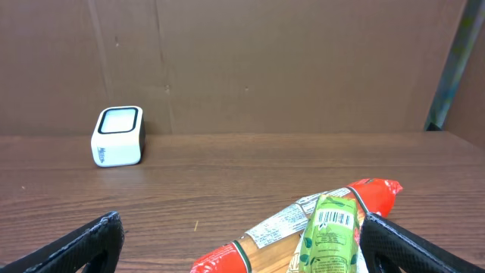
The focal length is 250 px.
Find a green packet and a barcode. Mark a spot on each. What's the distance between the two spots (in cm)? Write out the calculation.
Green packet: pixel (330, 234), depth ≈ 22.0 cm
Barcode: pixel (329, 216), depth ≈ 23.9 cm
Difference in the image plane ≈ 1.2 cm
Depth difference = 23.9 − 22.0 = 1.9 cm
Straight-line distance = √(difference in the image plane² + depth difference²) = √(1.2² + 1.9²) = 2.2 cm
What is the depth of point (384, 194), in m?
0.327
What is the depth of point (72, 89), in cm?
60.0
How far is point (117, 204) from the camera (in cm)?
39.1
